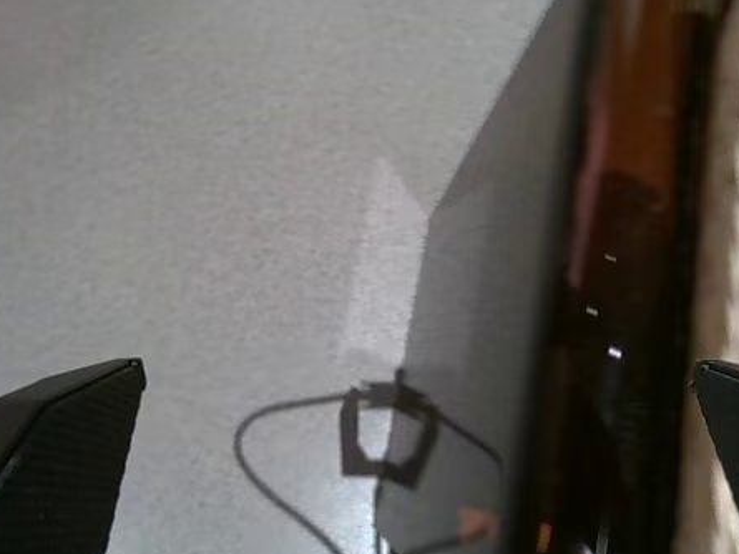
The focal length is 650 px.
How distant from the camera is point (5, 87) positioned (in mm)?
671

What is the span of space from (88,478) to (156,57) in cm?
65.1

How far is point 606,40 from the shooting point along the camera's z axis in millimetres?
242

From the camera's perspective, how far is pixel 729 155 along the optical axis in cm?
18.3

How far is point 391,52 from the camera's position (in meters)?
0.64

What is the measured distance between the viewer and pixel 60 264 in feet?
1.99

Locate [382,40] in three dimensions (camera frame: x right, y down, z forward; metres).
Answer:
(0.013, -0.228, 0.642)

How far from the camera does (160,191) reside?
620 mm

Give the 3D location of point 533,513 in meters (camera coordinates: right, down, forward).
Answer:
(0.052, 0.074, 0.200)

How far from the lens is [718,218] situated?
0.606ft

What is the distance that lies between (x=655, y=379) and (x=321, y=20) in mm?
561

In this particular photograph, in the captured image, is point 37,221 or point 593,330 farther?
point 37,221

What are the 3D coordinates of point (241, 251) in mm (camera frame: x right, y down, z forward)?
(-117, -23, 596)

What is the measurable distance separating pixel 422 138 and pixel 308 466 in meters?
0.32

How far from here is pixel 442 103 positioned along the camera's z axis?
24.51 inches

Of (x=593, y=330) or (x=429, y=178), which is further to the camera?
(x=429, y=178)

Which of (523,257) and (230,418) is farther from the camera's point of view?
(230,418)

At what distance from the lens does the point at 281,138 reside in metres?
0.62

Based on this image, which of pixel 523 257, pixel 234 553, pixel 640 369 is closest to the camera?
pixel 640 369

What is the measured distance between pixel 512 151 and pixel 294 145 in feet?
1.05

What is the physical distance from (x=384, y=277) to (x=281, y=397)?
14.1 cm

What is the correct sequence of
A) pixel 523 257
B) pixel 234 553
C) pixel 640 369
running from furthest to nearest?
1. pixel 234 553
2. pixel 523 257
3. pixel 640 369

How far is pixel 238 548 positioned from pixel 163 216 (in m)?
0.31
